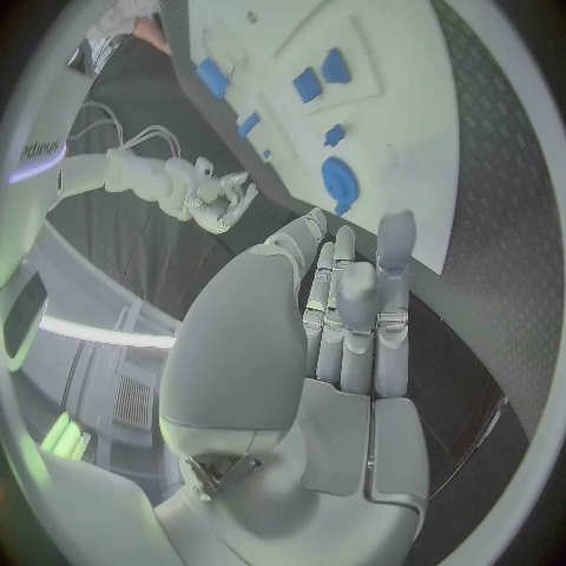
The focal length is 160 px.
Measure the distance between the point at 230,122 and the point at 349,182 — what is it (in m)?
0.42

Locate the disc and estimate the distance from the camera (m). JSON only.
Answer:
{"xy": [340, 183], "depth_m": 0.185}

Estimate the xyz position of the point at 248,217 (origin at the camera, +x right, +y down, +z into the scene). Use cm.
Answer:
(-30.2, -43.3, 122.5)

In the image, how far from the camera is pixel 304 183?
0.29 m

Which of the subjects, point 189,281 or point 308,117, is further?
point 189,281

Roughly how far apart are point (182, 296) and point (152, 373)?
1.14 m

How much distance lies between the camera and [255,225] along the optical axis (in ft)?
4.20

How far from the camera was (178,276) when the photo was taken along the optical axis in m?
1.12

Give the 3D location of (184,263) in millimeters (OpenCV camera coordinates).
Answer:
(-798, -132, 1109)

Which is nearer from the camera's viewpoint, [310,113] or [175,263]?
[310,113]

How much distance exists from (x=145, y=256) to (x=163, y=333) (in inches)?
61.20

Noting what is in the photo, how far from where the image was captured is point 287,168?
301 mm

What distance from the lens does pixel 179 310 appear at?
3.941 ft

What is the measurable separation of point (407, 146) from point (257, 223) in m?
1.28

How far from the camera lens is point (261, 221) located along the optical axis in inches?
50.68

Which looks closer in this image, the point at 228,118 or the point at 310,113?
the point at 310,113

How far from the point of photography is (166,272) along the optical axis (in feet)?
3.51

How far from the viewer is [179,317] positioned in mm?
1204
